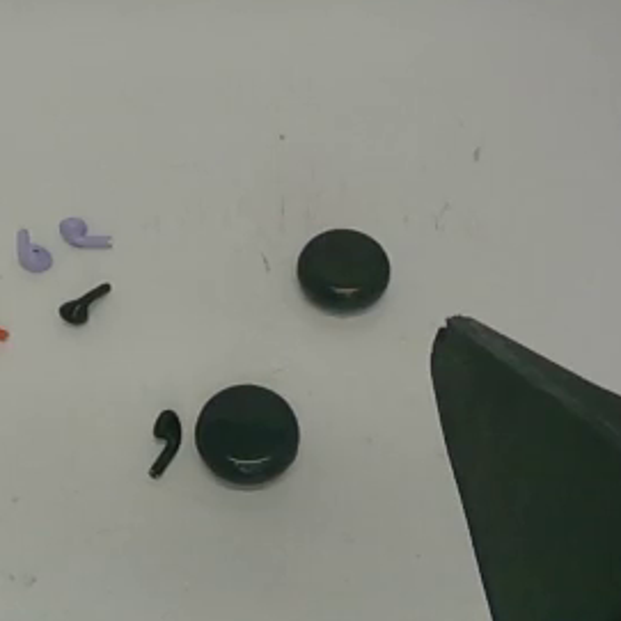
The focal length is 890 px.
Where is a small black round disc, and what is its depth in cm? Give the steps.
Position in the image: (248, 431)
Endpoints: (195, 435), (299, 435)
Span in pixels = 299 - 195 = 104 px
True span ≈ 4.8 cm
Distance = focal length × true span / span in pixels = 890 × 4.8 / 104 = 41.1 cm
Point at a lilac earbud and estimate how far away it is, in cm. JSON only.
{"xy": [74, 230], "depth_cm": 51.7}
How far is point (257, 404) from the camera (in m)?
0.423
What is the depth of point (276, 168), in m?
0.541
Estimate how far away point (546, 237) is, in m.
0.494
